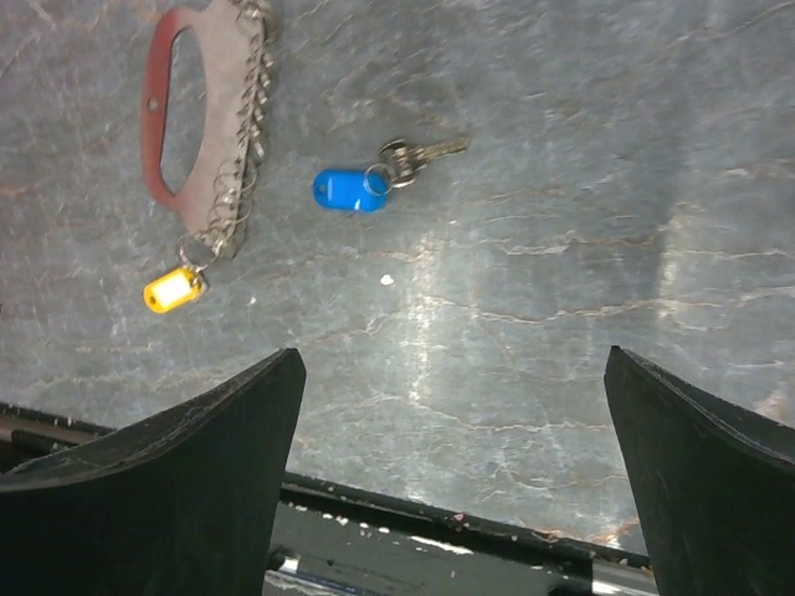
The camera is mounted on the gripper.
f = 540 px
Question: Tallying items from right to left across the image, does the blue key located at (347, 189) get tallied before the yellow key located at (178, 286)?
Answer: Yes.

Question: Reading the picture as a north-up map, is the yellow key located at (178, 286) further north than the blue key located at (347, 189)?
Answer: No.

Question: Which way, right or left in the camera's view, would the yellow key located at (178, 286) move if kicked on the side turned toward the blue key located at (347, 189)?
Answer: Left.

